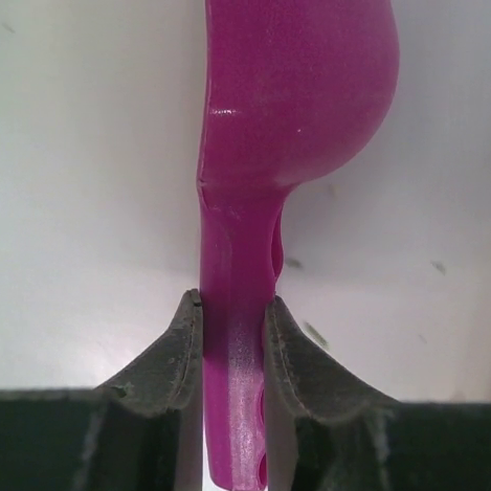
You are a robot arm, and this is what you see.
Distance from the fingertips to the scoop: 8 cm.
